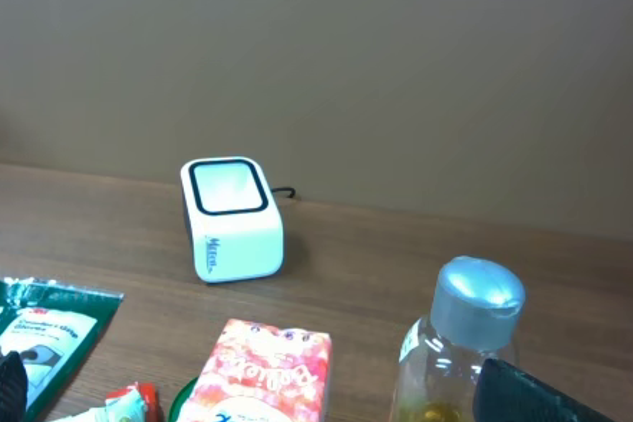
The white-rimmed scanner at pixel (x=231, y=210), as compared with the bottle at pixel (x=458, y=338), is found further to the left in the image.
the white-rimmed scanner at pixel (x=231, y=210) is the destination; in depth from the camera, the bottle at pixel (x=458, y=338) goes farther
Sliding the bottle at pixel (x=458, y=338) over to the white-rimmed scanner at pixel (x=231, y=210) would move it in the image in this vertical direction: up.
